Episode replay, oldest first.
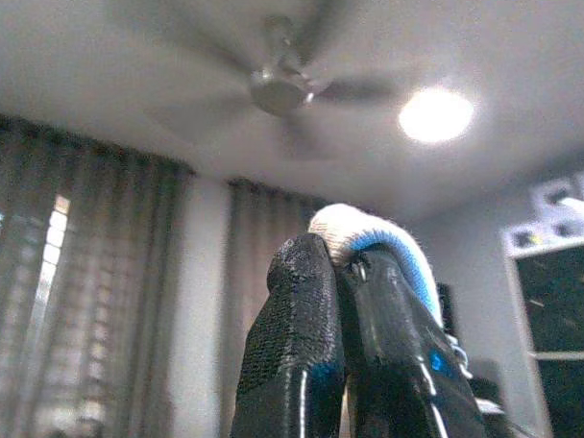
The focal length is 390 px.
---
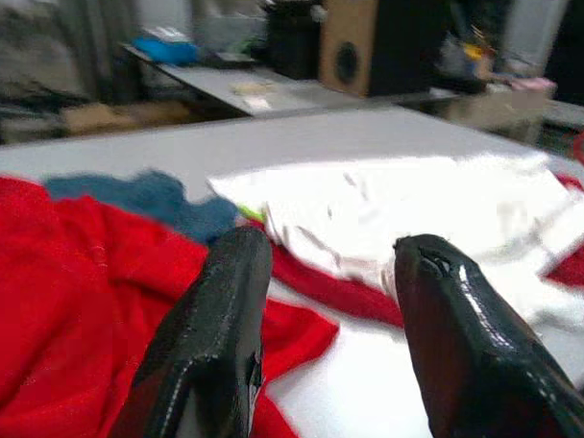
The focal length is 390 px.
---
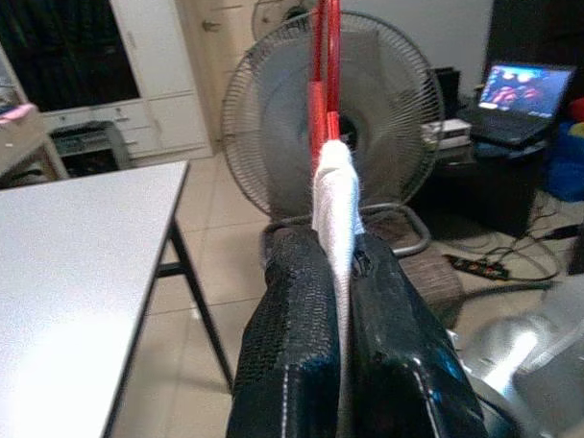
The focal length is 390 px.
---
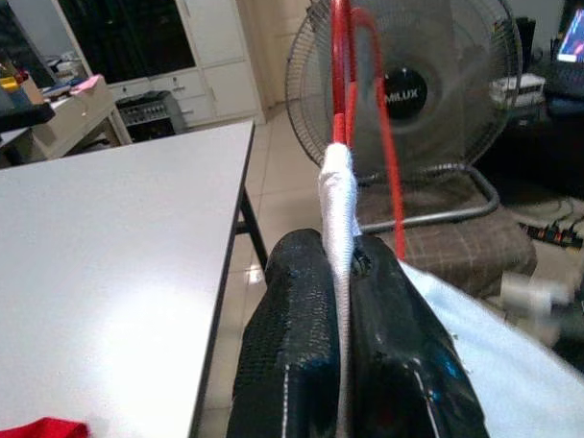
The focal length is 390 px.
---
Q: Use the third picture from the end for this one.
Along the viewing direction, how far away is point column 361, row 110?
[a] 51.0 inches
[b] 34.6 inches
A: [b]
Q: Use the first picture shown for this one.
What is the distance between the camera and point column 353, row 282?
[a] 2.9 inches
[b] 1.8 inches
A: [a]
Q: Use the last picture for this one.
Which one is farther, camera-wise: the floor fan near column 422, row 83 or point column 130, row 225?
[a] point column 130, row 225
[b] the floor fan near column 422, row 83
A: [b]
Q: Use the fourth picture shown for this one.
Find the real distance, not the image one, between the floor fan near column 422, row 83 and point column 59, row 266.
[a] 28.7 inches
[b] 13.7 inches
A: [a]
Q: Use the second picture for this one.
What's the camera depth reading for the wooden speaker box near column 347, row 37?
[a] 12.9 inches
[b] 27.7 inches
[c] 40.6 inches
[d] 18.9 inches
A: [c]
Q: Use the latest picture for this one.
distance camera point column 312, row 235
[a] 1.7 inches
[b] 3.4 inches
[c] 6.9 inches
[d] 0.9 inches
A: [b]
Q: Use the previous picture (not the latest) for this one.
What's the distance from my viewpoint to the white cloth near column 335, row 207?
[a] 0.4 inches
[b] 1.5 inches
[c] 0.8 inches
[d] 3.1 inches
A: [d]
